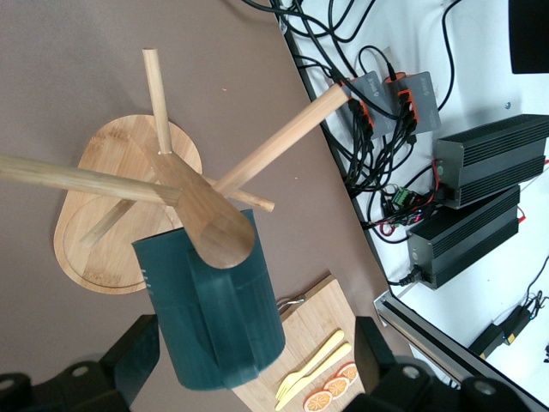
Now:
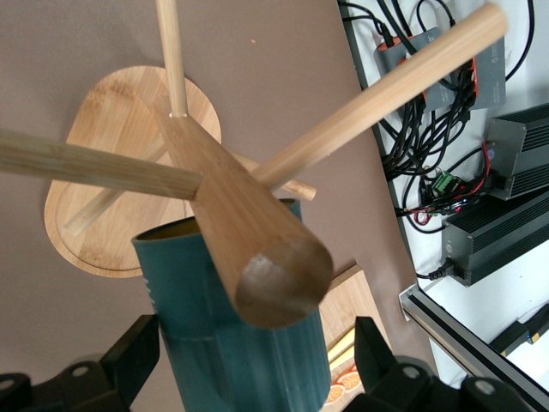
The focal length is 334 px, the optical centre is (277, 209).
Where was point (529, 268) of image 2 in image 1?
[495, 271]
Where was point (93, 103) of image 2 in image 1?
[95, 146]
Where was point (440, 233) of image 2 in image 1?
[406, 243]
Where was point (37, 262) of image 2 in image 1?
[46, 283]
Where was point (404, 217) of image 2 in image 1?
[370, 230]
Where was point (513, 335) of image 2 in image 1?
[489, 337]
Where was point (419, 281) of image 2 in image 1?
[392, 288]
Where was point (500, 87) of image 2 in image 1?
[434, 114]
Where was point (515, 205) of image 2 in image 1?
[467, 213]
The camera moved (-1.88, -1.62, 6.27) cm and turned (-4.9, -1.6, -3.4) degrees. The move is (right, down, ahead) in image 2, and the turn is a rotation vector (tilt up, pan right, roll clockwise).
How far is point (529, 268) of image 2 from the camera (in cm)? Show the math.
Same point in image 1: (495, 271)
Lens distortion: small
Without the rotation = (495, 271) rotated by (4.9, 1.6, 3.4) degrees = (502, 256)
Disparity in x = 502 - 529 = -27 px
Pixels from centre = 502 - 277 = 225 px
Depth = (focal length * move right - pixels from centre * move ahead) / disparity = (334 * (-1.88) - 225 * 6.27) / (-27) = (-627.92 - 1410.75) / (-27) = -2038.67 / (-27) = 75.5 cm
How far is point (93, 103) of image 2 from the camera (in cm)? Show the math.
Same point in image 1: (95, 146)
Lens distortion: small
Without the rotation = (95, 146) rotated by (4.9, 1.6, 3.4) degrees = (108, 106)
Disparity in x = 108 - 93 = 15 px
Pixels from centre = 108 - 277 = -169 px
Depth = (focal length * move right - pixels from centre * move ahead) / disparity = (334 * (-1.88) - (-169) * 6.27) / 15 = (-627.92 - (-1059.63)) / 15 = 431.71 / 15 = 28.8 cm
